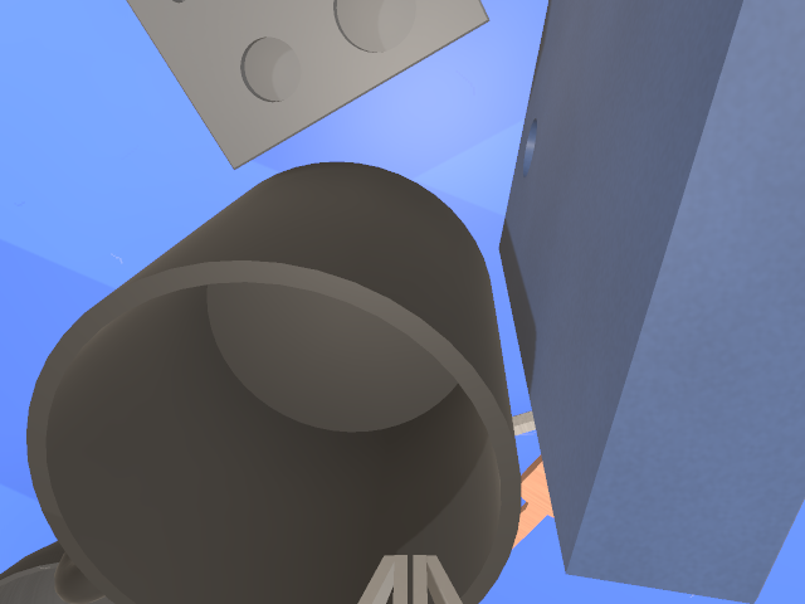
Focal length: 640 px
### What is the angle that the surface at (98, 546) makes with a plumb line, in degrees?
0 deg

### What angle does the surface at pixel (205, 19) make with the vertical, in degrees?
90 deg

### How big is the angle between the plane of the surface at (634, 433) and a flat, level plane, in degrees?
0 deg

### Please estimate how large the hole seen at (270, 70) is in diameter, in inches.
0.6 inches

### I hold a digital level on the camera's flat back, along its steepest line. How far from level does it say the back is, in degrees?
23 deg

